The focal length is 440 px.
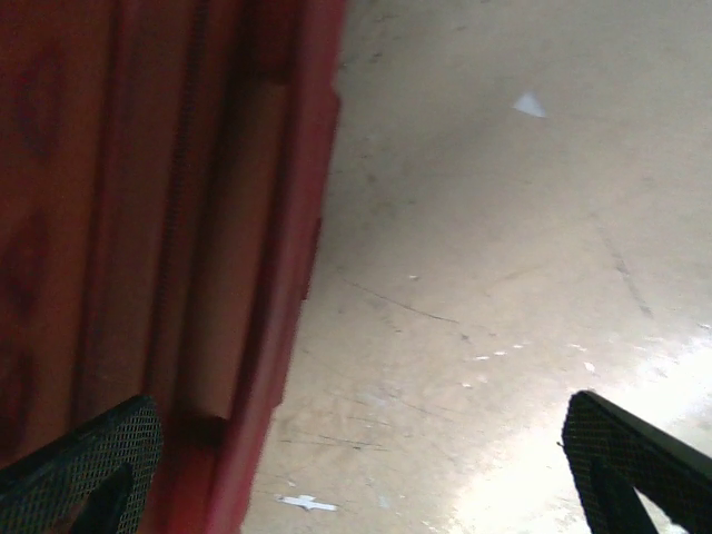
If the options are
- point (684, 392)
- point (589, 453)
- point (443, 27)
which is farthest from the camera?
point (443, 27)

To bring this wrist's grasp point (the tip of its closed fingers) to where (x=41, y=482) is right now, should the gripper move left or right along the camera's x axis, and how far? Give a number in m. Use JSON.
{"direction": "left", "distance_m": 0.046}

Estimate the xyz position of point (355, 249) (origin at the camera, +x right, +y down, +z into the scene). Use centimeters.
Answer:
(-0.1, -0.9, 23.1)

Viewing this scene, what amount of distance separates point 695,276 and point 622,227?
36mm

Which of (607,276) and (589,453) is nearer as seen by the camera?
(589,453)

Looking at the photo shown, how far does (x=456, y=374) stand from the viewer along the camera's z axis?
0.719ft

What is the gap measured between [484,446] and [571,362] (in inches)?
2.37

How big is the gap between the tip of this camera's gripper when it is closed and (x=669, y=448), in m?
0.056

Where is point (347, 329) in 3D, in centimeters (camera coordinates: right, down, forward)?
(-0.6, 3.4, 23.5)

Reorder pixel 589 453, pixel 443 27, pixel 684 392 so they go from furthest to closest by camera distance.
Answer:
1. pixel 443 27
2. pixel 684 392
3. pixel 589 453

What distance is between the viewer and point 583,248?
19.8 centimetres

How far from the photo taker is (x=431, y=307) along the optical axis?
221mm

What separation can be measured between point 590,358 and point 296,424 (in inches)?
6.22

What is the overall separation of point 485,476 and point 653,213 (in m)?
0.148

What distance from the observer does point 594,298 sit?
0.198 meters

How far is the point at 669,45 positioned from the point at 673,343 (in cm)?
12.9

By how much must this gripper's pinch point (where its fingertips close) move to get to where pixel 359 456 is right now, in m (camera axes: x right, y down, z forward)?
(0.000, 0.071, 0.142)

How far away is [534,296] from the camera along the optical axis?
0.206 m

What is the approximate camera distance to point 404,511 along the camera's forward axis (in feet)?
0.760

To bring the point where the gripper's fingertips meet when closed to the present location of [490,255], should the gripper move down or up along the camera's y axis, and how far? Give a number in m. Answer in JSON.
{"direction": "up", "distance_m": 0.039}

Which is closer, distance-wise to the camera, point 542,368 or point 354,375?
point 542,368

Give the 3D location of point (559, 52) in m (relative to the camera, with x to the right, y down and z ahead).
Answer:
(0.092, -0.098, 0.196)

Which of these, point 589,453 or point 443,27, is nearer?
point 589,453

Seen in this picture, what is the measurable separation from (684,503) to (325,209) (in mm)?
196

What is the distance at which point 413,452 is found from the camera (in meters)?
0.228

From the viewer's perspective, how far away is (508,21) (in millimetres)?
202

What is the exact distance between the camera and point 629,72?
7.42 inches
